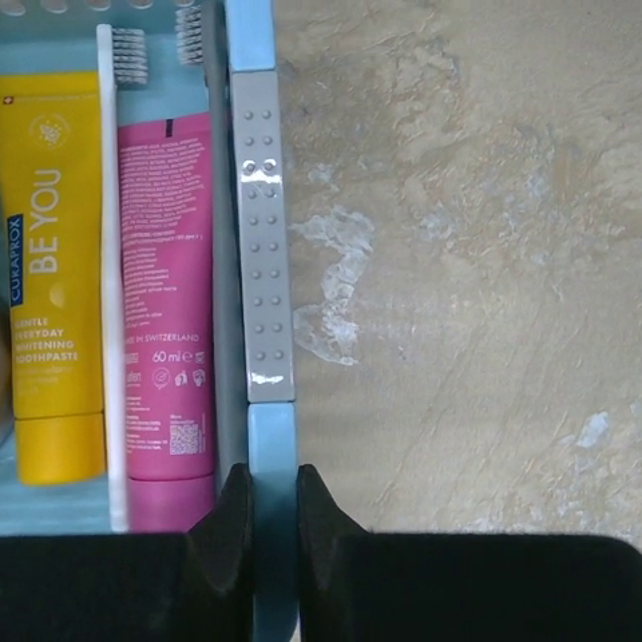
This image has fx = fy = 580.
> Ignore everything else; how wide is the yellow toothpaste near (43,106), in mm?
Close to 29 mm.
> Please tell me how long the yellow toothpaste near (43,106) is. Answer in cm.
I'd say 14.0 cm.
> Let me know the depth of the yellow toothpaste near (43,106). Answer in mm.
Looks like 200 mm.
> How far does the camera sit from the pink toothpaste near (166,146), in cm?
20.3 cm.
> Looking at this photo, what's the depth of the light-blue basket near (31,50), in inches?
8.3 in, roughly.
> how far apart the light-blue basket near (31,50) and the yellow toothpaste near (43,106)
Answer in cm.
approx 2.8 cm
